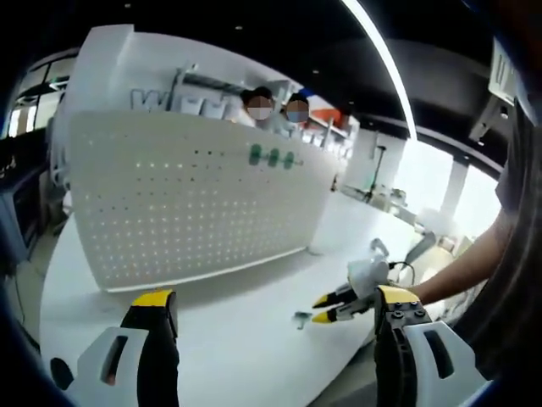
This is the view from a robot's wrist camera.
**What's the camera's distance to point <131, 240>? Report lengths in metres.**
0.261

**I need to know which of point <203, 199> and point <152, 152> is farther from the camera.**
point <203, 199>

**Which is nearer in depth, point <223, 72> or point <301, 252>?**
point <301, 252>

